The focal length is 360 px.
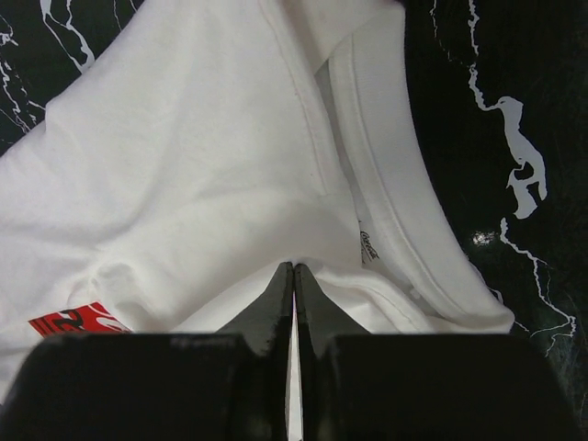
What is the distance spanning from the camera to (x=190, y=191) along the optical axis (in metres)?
0.20

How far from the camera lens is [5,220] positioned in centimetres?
28.4

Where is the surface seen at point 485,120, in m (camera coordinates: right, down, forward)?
(0.072, -0.040, 0.136)

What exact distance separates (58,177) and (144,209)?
0.06 m

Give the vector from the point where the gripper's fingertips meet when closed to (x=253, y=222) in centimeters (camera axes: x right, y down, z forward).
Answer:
(-2.2, -2.0, 4.5)

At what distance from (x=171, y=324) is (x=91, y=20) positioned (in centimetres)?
20.4

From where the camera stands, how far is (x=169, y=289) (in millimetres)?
254

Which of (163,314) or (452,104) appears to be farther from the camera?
(163,314)

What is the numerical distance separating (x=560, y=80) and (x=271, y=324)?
0.416ft

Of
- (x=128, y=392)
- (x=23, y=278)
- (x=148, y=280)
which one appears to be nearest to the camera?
(x=128, y=392)

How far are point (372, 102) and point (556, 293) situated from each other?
122 millimetres

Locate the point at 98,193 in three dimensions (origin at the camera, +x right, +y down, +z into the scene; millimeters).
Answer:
(-125, -19, 224)

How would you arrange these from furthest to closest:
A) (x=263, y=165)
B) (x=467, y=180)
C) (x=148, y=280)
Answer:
(x=148, y=280), (x=263, y=165), (x=467, y=180)

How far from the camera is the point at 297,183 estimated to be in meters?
0.17

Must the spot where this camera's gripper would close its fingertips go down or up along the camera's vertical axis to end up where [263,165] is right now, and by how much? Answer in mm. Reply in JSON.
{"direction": "up", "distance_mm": 47}

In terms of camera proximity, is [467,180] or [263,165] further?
[263,165]

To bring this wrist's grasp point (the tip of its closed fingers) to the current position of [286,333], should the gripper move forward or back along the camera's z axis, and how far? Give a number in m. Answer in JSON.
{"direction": "back", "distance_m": 0.067}

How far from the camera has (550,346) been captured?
180 mm

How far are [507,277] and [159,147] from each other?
0.19 metres

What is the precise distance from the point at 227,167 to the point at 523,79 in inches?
5.13

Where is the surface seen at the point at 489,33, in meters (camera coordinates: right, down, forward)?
(0.066, -0.065, 0.122)

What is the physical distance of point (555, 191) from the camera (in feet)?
0.46

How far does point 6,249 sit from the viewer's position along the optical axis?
299mm

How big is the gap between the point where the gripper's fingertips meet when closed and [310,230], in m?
0.04

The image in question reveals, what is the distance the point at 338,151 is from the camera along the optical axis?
0.522 ft

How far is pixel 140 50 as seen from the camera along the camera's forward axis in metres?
0.16
